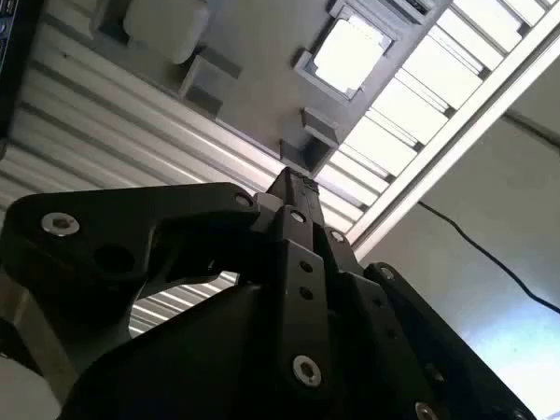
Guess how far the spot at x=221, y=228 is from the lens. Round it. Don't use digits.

ten centimetres

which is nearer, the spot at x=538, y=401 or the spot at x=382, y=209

the spot at x=382, y=209

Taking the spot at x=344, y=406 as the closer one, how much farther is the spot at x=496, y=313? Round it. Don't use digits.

one hundred sixty-three centimetres

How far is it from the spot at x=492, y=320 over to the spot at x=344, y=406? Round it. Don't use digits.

one hundred ninety-nine centimetres

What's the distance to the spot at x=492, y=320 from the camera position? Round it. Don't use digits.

one hundred seventy-three centimetres

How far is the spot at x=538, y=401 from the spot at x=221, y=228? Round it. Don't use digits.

two hundred seventy-five centimetres

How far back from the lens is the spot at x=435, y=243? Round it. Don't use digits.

one hundred forty-seven centimetres

